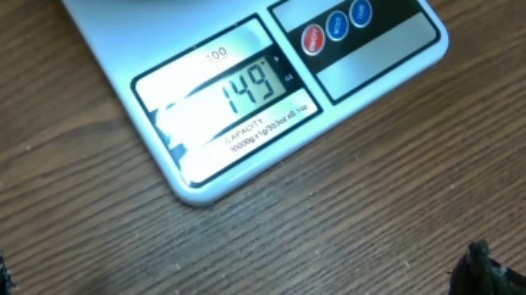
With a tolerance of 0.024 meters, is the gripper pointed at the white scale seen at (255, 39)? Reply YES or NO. YES
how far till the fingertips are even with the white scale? The forward offset of the white scale from the gripper's fingertips along the approach axis is 0.137 meters.
